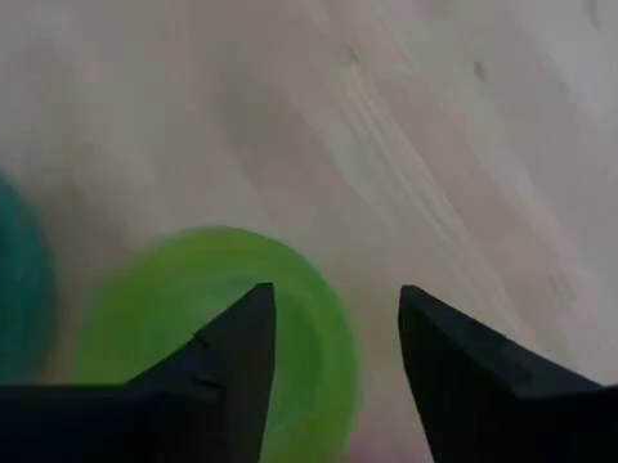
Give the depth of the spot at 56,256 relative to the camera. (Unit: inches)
approximately 9.0 in
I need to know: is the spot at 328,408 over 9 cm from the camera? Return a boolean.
true
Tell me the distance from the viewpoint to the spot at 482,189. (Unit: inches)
approximately 9.1 in
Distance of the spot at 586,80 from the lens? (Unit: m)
approximately 0.240 m
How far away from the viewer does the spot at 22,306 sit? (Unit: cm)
approximately 20.3 cm
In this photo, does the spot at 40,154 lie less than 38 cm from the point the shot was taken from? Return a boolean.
true
